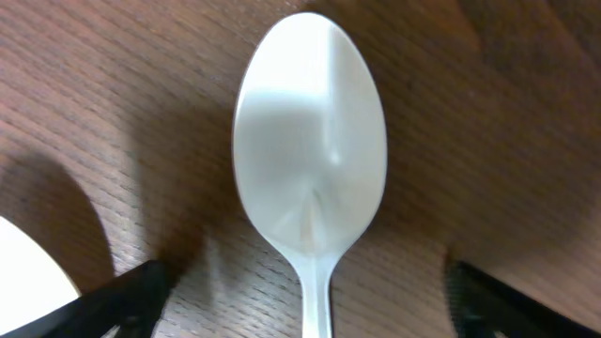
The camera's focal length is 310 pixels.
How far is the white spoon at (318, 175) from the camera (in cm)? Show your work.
Physical size ≈ 3.9 cm
Endpoints: (236, 175), (385, 175)
Size in pixels = 385 − 236 = 149 px
Depth = focal length × physical size / size in pixels = 310 × 3.9 / 149 = 8.1 cm
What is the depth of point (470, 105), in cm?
8.3
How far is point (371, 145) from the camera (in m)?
0.08
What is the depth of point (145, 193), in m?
0.09
